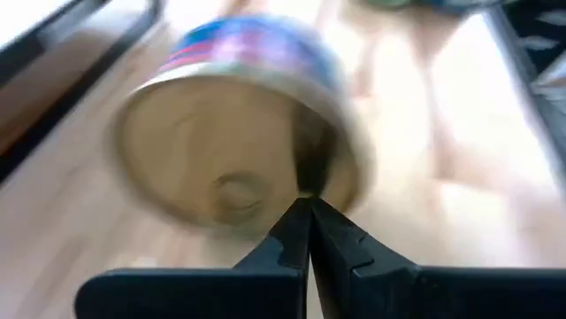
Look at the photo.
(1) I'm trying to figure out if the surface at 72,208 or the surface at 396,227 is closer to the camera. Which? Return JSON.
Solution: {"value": "surface at 72,208"}
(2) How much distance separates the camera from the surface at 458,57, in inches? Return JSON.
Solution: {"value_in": 10.4}
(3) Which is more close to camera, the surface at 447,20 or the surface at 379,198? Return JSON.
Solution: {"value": "surface at 379,198"}
